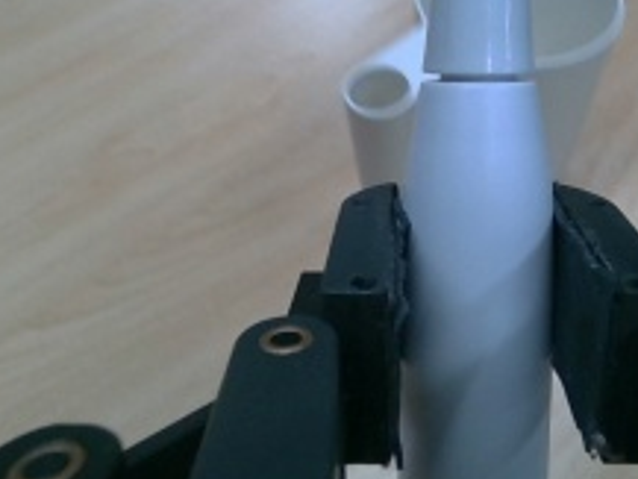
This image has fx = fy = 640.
- Say the depth of the spot at (427,412).
- 0.097 meters
- Say the depth of the spot at (92,151).
- 0.329 meters
- Say the depth of the spot at (204,298).
- 0.276 meters
- Say the depth of the spot at (101,22).
- 0.383 meters
- Say the depth of the spot at (219,60).
- 0.355 meters
- Say the depth of the spot at (157,198).
- 0.308 meters
- Next, the distance between the spot at (186,404) and the spot at (157,198).
- 0.102 meters
